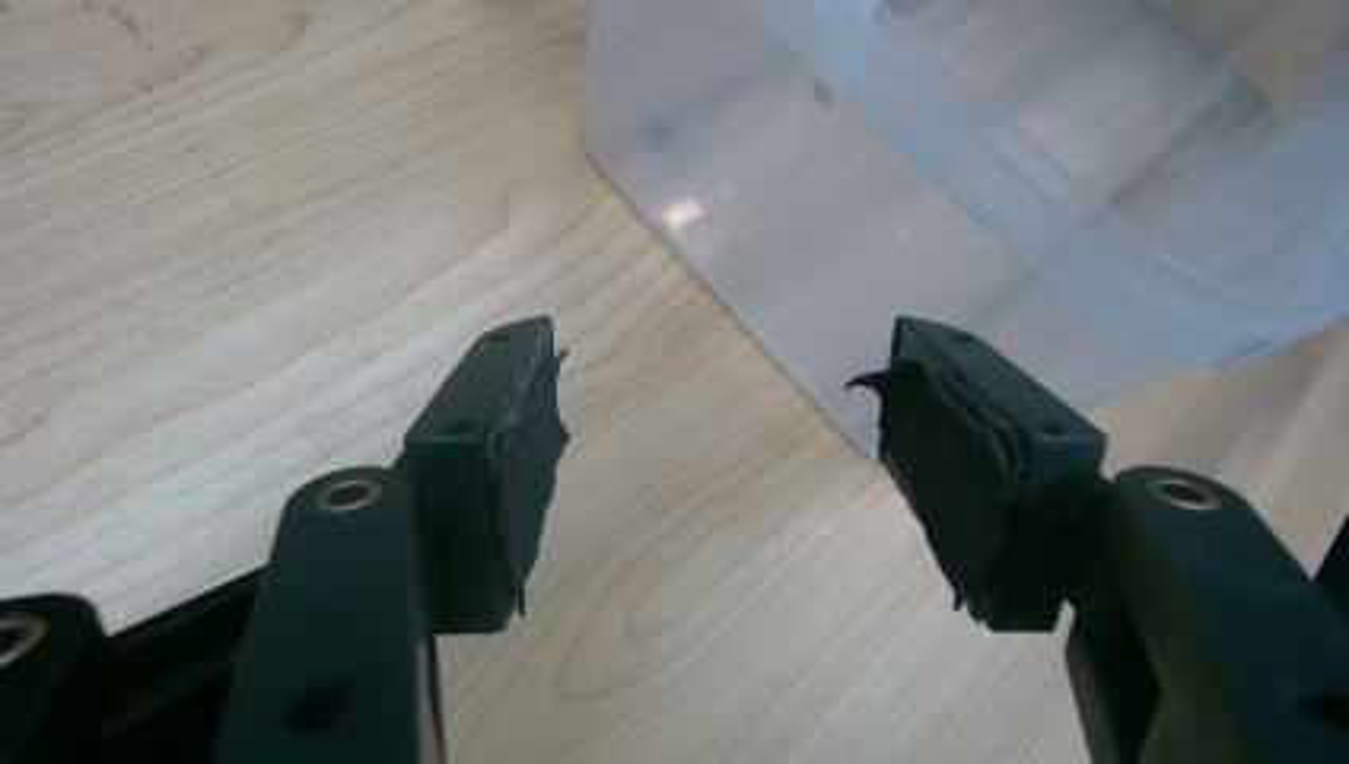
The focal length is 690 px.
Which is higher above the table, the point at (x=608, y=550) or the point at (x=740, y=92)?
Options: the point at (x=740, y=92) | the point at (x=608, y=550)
the point at (x=740, y=92)
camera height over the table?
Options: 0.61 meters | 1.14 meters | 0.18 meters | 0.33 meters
0.18 meters
